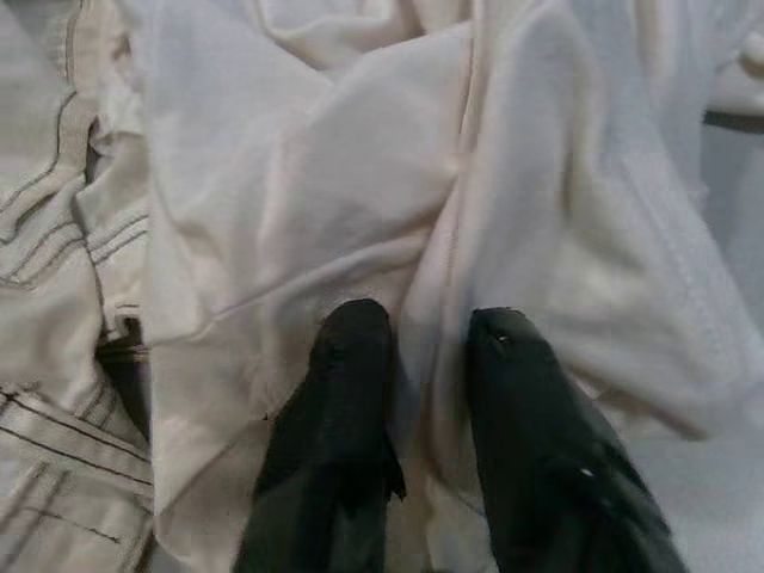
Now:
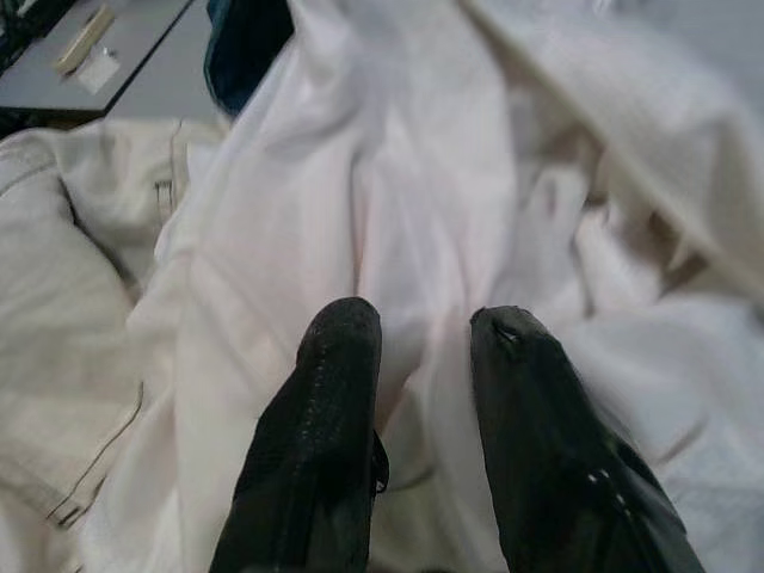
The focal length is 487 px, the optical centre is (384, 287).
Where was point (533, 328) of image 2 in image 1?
on the gripper
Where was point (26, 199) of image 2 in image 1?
out of view
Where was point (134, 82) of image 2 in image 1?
out of view
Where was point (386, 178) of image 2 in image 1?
out of view
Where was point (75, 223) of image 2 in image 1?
out of view
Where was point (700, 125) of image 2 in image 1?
out of view
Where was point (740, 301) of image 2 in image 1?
out of view
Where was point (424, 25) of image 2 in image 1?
out of view
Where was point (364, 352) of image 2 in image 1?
on the gripper
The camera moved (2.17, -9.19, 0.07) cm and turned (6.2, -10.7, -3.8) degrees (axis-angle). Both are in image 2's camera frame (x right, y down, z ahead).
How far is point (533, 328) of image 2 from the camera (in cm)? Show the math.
Match in image 1: it moves with the camera, so can't triangulate
Depth ≈ 8.4 cm
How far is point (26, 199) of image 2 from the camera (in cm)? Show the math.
Match in image 1: out of view, so can't triangulate
Depth ≈ 23.5 cm
